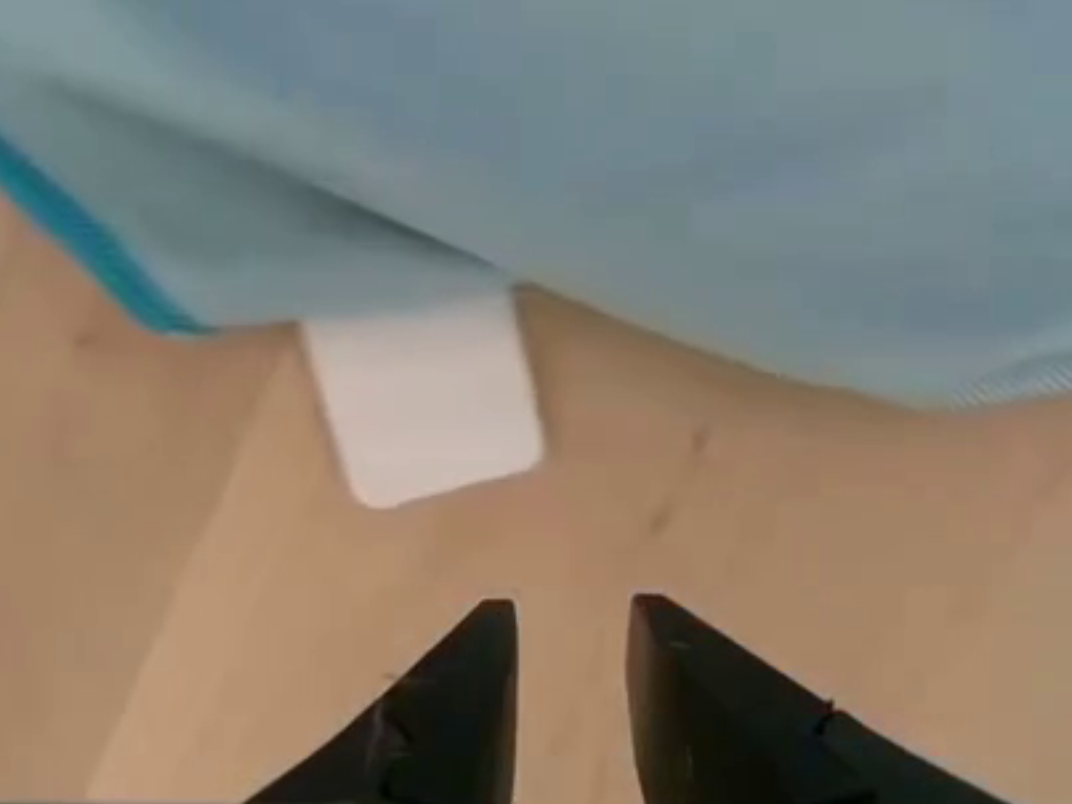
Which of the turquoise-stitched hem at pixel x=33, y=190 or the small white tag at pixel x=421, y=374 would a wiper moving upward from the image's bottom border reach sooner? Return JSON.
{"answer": "the small white tag"}
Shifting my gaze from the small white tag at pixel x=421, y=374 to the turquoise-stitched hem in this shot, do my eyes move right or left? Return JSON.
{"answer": "left"}
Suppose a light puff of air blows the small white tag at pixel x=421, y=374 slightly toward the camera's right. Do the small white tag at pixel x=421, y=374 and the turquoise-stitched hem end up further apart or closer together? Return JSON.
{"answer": "further apart"}
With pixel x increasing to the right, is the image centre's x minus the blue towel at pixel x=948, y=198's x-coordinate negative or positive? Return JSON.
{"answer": "negative"}
